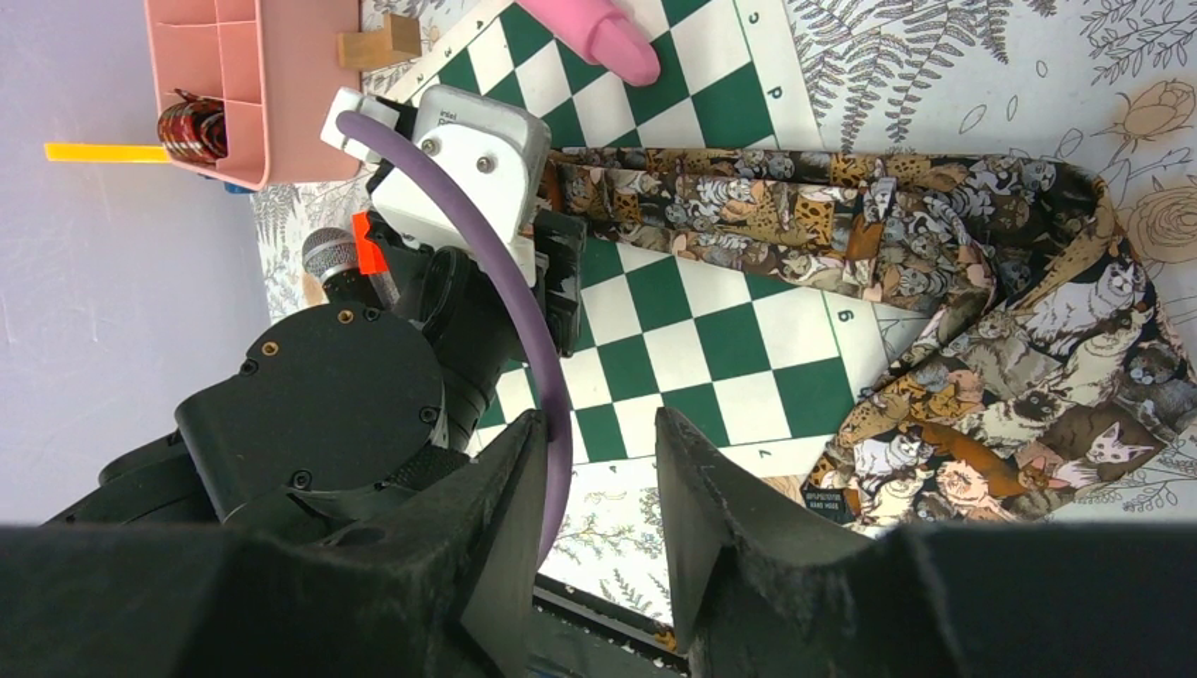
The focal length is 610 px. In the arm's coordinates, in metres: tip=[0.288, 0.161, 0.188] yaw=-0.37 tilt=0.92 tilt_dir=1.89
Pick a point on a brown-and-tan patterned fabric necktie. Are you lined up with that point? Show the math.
Brown-and-tan patterned fabric necktie: at (1036, 394)
Going straight down, the gripper lands at: (853, 318)
Offset right in the image ≈ 0.077 m
Offset up in the image ≈ -0.015 m
Image right, in the arm's axes = (cos(yaw), sin(yaw)) = (cos(-0.37), sin(-0.37)) = (0.932, -0.362)
Image up, in the arm's axes = (-sin(yaw), cos(yaw)) = (0.362, 0.932)
Move = offset right × image right + offset up × image up = 0.077 × (0.932, -0.362) + (-0.015) × (0.362, 0.932) = (0.066, -0.042) m
Target = tip + move = (0.288, 0.161) + (0.066, -0.042) = (0.354, 0.119) m
Length of the move = √(0.066² + (-0.042)²) = 0.078 m
Lined up (within 0.02 m)? 0.078 ≥ 0.02, so no
